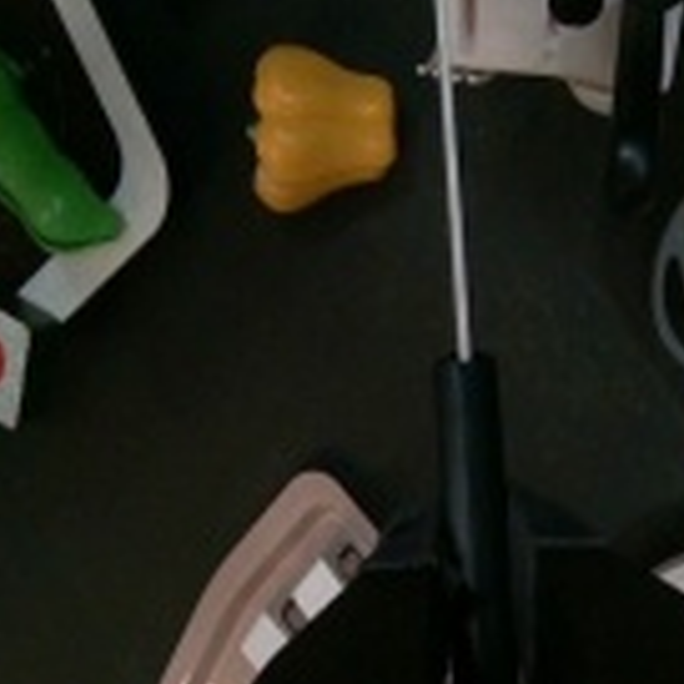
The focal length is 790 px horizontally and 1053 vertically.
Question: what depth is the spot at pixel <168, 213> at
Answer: It's about 39 cm away.

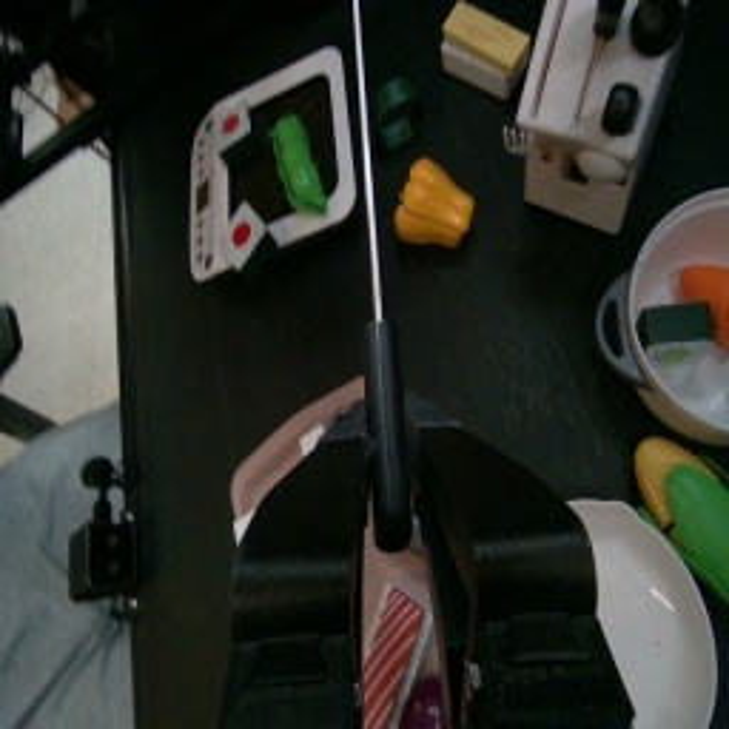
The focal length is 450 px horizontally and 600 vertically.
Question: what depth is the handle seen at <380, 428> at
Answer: It's about 12 cm away.

